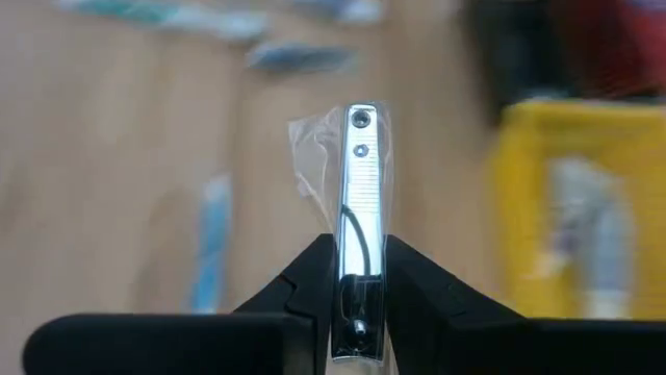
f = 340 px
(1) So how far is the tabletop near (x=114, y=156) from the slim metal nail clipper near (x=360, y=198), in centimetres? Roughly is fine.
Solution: 20
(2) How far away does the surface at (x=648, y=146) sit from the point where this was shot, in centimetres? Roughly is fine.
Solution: 22
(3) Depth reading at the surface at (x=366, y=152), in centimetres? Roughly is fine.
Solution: 10
